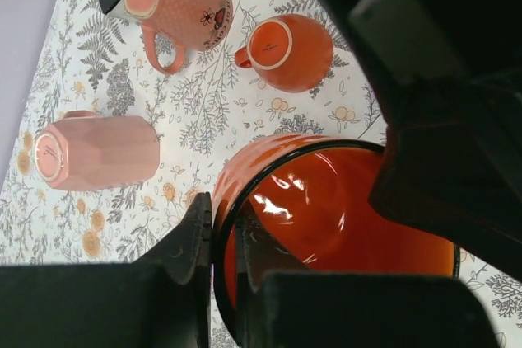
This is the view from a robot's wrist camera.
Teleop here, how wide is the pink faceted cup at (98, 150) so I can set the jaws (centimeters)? Maybe 7.6 centimeters.
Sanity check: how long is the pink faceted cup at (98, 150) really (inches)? I'd guess 4.9 inches.
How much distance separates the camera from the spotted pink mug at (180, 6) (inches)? That's 11.6 inches.
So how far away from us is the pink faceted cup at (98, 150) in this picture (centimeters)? It's 34.4 centimeters away.
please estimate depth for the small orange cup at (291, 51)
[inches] 10.2 inches.
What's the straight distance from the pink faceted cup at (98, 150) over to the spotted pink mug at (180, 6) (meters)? About 0.156 meters apart.
